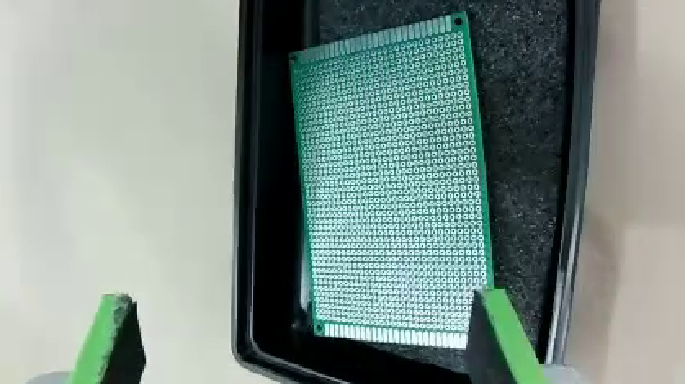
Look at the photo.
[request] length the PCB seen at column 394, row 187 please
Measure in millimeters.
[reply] 121mm
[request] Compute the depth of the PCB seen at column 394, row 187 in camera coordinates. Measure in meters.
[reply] 0.217m
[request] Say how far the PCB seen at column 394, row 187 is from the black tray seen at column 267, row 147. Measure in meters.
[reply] 0.053m
